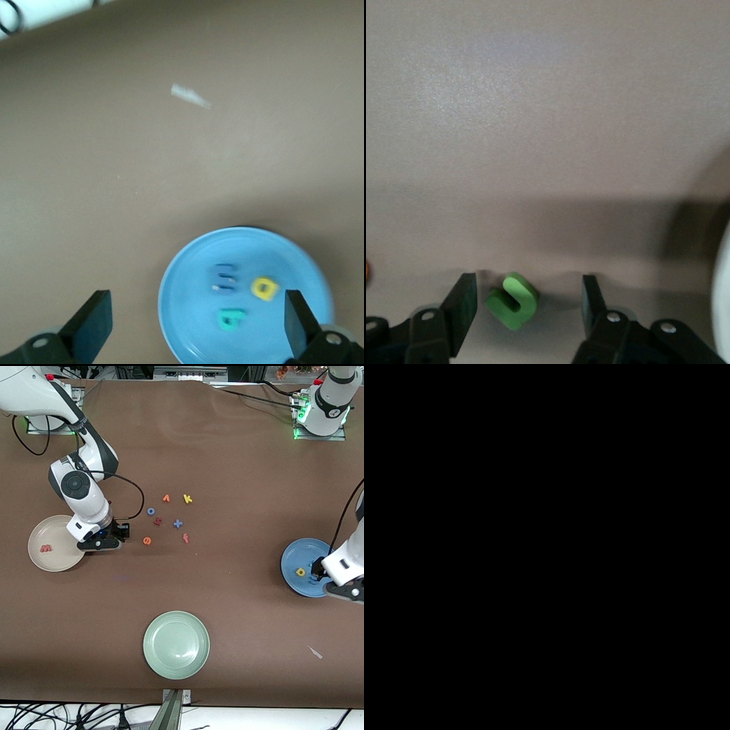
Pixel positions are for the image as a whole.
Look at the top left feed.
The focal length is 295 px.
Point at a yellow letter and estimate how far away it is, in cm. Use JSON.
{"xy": [264, 288], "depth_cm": 34.9}
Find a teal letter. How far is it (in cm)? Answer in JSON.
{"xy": [230, 319], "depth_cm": 35.4}
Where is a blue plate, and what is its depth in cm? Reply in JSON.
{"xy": [192, 334], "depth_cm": 36.0}
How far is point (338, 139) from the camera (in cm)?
34.4
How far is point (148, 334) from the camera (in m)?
0.379
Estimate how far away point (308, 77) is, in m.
0.345
